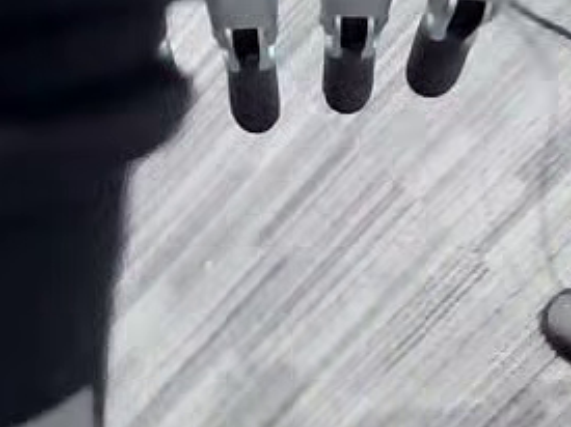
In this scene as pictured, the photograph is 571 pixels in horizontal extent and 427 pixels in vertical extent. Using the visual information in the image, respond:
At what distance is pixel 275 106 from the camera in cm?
17.1

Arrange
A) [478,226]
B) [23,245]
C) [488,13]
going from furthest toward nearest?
1. [478,226]
2. [488,13]
3. [23,245]

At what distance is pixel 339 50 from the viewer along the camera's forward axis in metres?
0.168

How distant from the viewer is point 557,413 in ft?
1.826

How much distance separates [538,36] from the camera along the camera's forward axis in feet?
1.973

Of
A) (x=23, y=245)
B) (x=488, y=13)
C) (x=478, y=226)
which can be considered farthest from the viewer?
(x=478, y=226)

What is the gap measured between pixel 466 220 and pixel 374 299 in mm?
115

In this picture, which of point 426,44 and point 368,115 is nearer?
point 426,44

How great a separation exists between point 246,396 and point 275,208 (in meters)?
0.198

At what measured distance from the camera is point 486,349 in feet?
1.901

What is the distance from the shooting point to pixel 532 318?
22.55 inches

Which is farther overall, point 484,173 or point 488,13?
point 484,173

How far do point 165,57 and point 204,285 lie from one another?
61.4cm

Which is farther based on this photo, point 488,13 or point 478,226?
point 478,226

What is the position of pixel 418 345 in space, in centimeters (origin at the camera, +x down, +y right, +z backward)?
(12.6, 12.6, -59.7)

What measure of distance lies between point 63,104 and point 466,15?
0.114 meters

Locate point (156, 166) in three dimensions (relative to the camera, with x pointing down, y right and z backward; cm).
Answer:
(-5.1, -14.4, -70.4)

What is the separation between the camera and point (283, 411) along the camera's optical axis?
0.629 metres

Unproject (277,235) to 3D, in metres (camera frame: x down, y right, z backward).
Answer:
(0.023, -0.009, -0.652)

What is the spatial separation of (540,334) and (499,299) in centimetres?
4.6

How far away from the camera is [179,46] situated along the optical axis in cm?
71.8

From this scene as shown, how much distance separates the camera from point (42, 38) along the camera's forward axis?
0.053m
